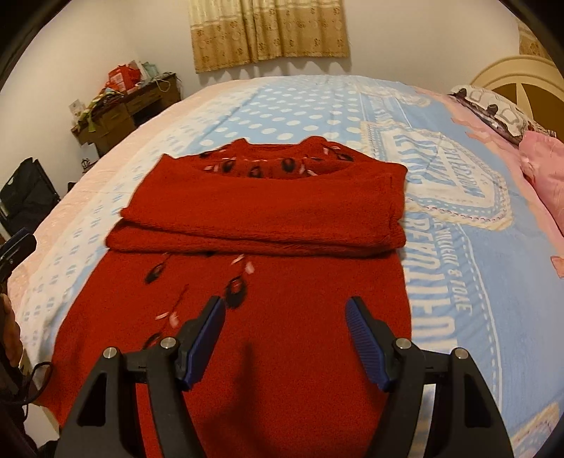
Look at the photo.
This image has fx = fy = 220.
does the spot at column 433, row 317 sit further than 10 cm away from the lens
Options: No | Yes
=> Yes
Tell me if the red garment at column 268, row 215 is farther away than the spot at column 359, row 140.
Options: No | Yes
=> No
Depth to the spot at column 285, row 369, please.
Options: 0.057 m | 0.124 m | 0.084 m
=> 0.124 m
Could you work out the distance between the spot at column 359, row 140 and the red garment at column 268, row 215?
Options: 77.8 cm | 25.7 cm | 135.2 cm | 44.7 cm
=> 25.7 cm
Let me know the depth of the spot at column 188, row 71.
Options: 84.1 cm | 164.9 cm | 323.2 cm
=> 164.9 cm
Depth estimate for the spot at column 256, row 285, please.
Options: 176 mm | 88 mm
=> 176 mm
